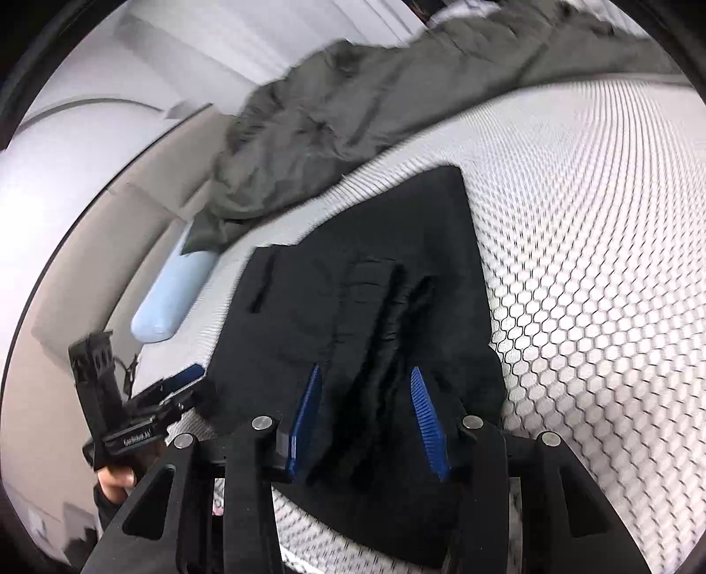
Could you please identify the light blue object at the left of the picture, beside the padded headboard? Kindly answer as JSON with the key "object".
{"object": "pillow"}
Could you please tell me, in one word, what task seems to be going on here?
Folding
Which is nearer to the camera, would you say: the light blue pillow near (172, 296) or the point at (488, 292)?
The point at (488, 292).
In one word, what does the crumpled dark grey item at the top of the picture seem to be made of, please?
Fabric
